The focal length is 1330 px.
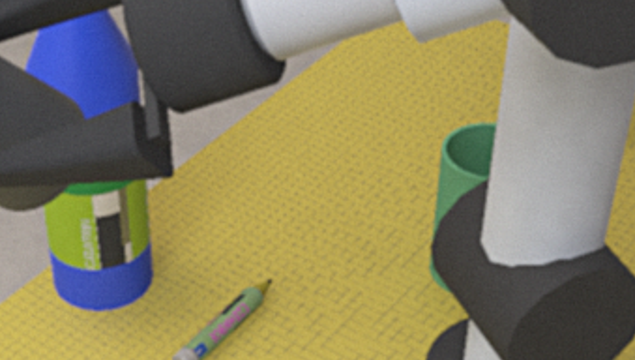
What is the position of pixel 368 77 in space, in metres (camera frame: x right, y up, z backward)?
(0.045, 0.092, -1.226)

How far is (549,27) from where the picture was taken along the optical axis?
0.500 metres

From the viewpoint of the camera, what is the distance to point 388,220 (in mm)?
1059

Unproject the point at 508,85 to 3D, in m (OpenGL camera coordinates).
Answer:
(0.102, 0.051, -0.739)

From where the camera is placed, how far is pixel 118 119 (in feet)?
1.816

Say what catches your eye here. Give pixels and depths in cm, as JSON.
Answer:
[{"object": "marker", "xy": [220, 329], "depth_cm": 93.1}]

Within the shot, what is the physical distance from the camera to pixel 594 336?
806 millimetres

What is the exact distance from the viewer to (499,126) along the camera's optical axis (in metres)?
0.760

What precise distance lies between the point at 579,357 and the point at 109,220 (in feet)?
1.078

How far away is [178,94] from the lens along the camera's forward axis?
1.840 ft

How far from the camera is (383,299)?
98.4cm

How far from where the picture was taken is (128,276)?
0.956 metres
